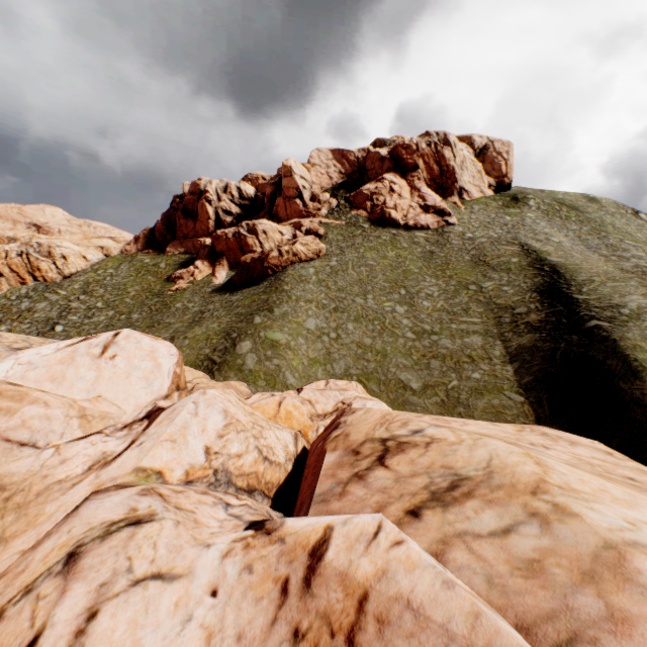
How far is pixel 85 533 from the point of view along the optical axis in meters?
4.93

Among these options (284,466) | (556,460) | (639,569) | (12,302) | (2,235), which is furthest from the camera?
(2,235)

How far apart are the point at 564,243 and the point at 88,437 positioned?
51.1 metres

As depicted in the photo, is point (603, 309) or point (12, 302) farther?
point (12, 302)

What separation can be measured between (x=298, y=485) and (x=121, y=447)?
5347 mm

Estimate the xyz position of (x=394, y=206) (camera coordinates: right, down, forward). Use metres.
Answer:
(10.10, -16.55, 45.84)

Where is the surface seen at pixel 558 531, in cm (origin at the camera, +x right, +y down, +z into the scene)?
(307, 271, 423)

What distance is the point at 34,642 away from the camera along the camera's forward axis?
3.84 meters

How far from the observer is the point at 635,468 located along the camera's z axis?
916 centimetres

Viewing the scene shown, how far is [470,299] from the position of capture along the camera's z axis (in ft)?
104

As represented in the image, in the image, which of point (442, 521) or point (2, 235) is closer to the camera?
point (442, 521)

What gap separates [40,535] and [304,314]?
2446 centimetres

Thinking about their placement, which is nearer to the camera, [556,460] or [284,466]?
[556,460]

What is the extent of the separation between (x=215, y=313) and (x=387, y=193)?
3232cm

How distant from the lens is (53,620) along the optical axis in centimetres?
400

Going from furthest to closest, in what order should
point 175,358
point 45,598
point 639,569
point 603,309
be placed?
point 603,309
point 175,358
point 45,598
point 639,569

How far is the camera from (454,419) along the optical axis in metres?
11.8

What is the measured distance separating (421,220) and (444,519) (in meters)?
45.5

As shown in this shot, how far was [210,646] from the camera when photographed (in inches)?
150

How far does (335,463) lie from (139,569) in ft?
14.6

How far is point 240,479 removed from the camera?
8180 millimetres

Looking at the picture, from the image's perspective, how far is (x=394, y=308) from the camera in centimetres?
3123

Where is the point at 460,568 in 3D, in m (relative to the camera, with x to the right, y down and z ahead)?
(1.80, 3.23, 4.26)
